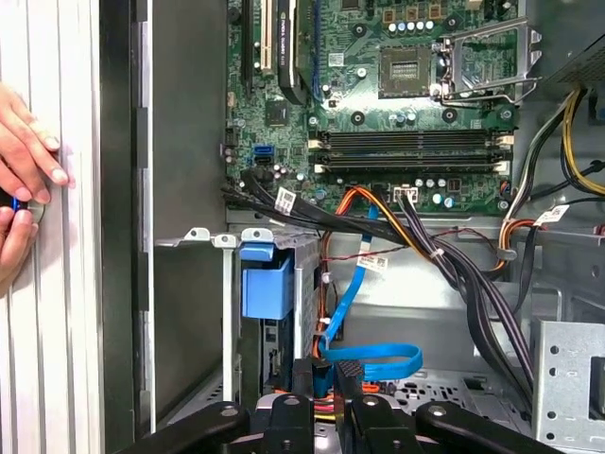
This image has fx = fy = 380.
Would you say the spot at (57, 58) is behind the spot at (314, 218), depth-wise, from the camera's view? yes
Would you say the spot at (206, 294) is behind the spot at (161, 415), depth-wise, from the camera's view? yes
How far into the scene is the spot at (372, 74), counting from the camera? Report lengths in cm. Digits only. 32.0
